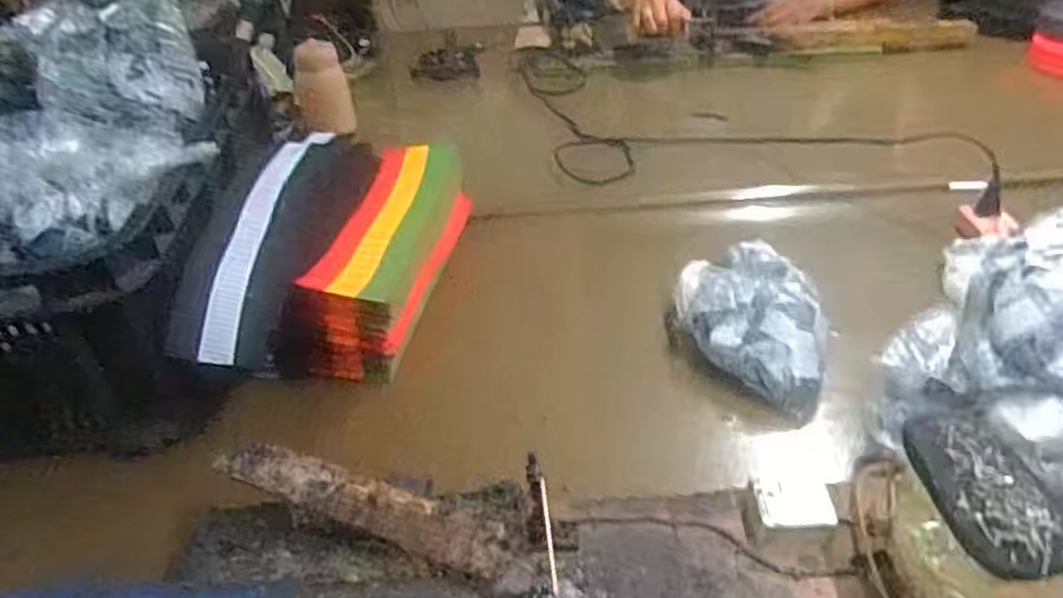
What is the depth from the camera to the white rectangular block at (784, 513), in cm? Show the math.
Edge pixels: (741, 513), (837, 513)
Physical size across the view ≈ 6.2 cm
Size in pixels = 837 - 741 = 96 px
Focal length ≈ 770 px
Depth = focal length * physical size / size in pixels = 770 * 6.2 / 96 = 49.7 cm
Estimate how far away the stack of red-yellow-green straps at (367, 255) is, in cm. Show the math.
Edge pixels: (433, 145), (320, 377)
Physical size across the view ≈ 26.4 cm
Size in pixels = sqrt((433 - 320)^2 + (377 - 145)^2) = 258 px
Depth = focal length * physical size / size in pixels = 770 * 26.4 / 258 = 78.8 cm
